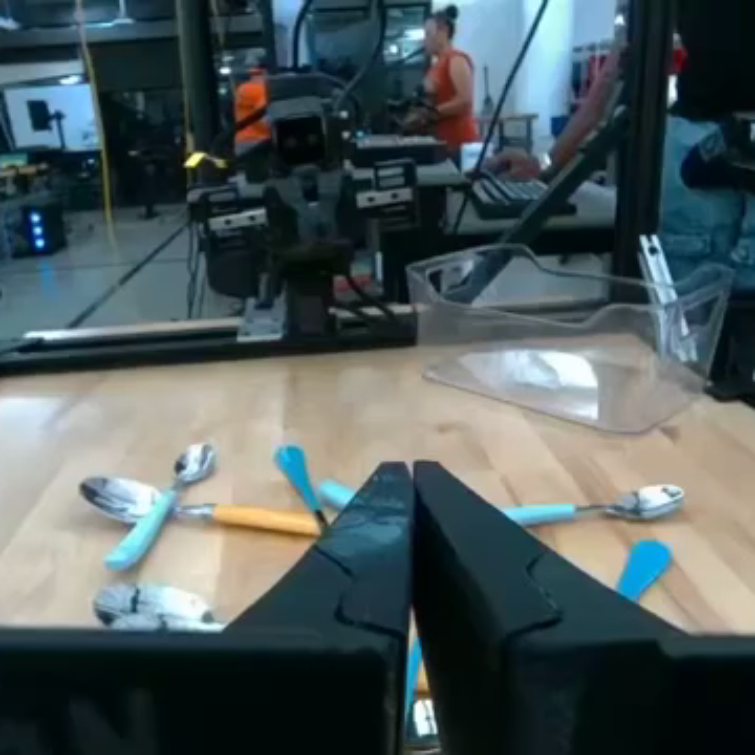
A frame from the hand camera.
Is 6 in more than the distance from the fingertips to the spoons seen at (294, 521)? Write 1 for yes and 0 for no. 0
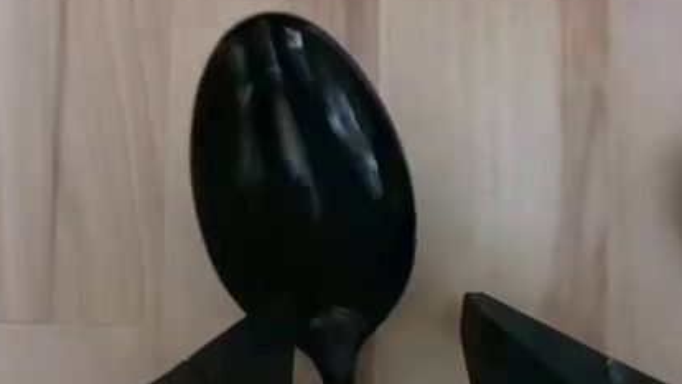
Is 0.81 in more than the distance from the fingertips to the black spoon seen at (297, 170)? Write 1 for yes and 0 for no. 0
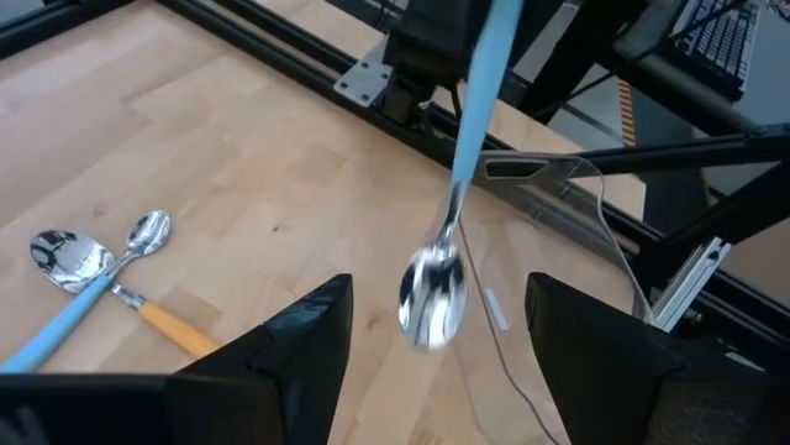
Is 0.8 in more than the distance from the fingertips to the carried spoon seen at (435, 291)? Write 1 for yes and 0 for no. 0
